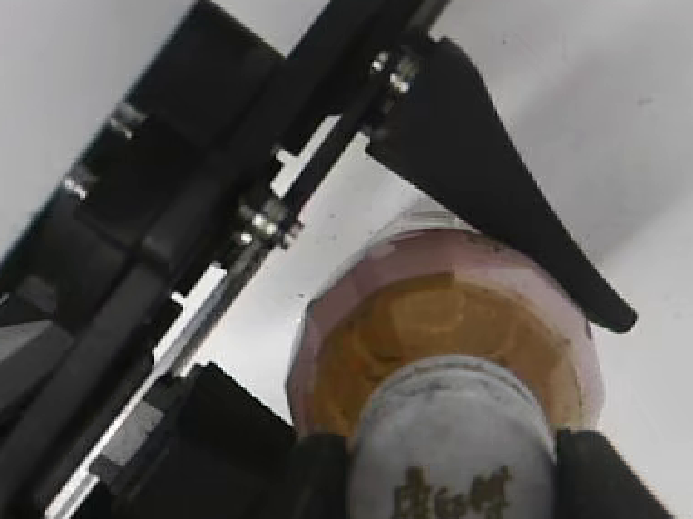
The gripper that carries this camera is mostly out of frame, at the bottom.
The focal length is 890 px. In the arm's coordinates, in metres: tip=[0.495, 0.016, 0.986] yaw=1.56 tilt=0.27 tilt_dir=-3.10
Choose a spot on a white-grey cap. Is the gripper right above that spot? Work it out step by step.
White-grey cap: at (452, 469)
Spot straight below the gripper: (454, 502)
Offset right in the picture ≈ 0.000 m
Offset up in the picture ≈ 0.005 m
Picture right, in the arm's axes = (cos(yaw), sin(yaw)) = (cos(1.56), sin(1.56)) = (0.011, 1.000)
Picture up, in the arm's axes = (-sin(yaw), cos(yaw)) = (-1.000, 0.011)
Move = offset right × picture right + offset up × picture up = 0.000 × (0.011, 1.000) + 0.005 × (-1.000, 0.011) = (-0.005, 0.000) m
Target = tip + move = (0.495, 0.016) + (-0.005, 0.000) = (0.490, 0.016) m
Distance to move = √((-0.005)² + 0.000²) = 0.005 m
Lined up (within 0.02 m)? 0.005 < 0.02, so yes
